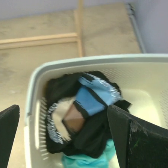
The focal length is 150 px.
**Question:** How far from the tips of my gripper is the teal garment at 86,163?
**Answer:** 27.7 cm.

